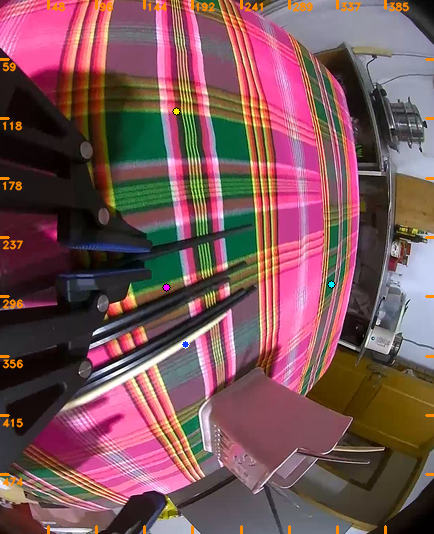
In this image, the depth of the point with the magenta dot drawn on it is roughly 142 millimetres.
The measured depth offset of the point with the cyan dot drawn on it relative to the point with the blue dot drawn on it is 170 millimetres.
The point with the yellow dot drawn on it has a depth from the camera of 114 millimetres.
